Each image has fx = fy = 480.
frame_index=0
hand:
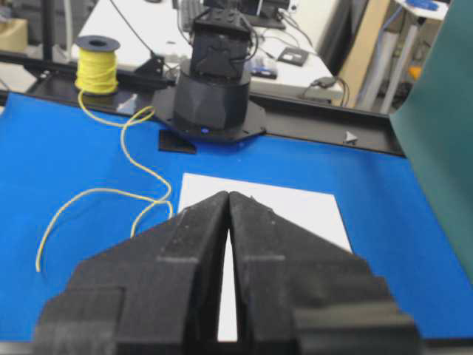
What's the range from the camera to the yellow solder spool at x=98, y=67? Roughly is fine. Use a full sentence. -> The depth of the yellow solder spool at x=98, y=67 is 799 mm.
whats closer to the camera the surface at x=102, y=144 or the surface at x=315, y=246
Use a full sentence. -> Comparing how far the surface at x=102, y=144 and the surface at x=315, y=246 are from the camera, the nearer is the surface at x=315, y=246.
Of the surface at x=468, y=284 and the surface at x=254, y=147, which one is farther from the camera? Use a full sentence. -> Depth comparison of the surface at x=254, y=147 and the surface at x=468, y=284: the farther is the surface at x=254, y=147.
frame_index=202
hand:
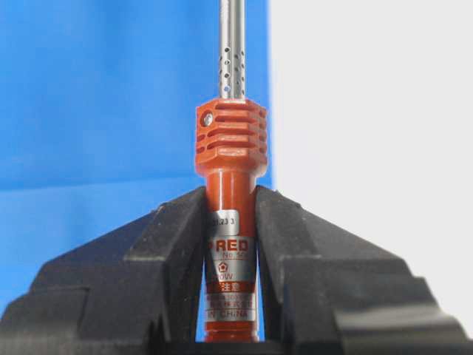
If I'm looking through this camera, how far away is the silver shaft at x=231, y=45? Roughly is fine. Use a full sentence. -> The z-distance from the camera to the silver shaft at x=231, y=45 is 158 mm.
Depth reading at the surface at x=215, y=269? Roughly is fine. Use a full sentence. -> The camera sees the surface at x=215, y=269 at a depth of 146 mm.
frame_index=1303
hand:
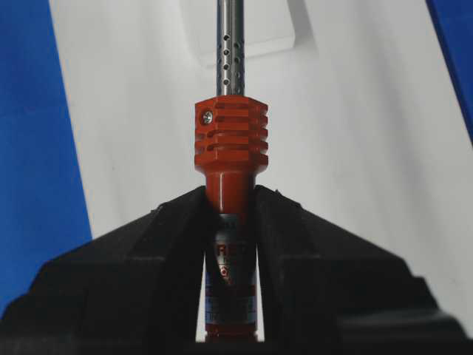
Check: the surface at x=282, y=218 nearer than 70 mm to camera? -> Nope.
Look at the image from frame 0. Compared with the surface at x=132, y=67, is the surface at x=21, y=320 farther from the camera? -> Nope.
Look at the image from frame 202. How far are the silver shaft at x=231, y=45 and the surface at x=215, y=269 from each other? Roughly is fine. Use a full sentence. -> As the crow flies, the silver shaft at x=231, y=45 to the surface at x=215, y=269 is 73 mm.
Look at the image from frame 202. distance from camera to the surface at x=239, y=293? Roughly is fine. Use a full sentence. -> The z-distance from the camera to the surface at x=239, y=293 is 143 mm.
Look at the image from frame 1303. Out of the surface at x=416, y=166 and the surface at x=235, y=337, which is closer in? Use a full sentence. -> Weighing the surface at x=416, y=166 against the surface at x=235, y=337 for camera distance, the nearer is the surface at x=235, y=337.
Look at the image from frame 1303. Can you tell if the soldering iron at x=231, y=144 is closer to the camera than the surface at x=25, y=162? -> Yep.
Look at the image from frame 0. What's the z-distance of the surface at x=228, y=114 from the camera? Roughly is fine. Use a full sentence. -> Along the camera's viewing axis, the surface at x=228, y=114 is 719 mm out.
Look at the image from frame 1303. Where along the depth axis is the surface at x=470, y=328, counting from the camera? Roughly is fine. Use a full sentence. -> The z-distance from the camera to the surface at x=470, y=328 is 254 mm.
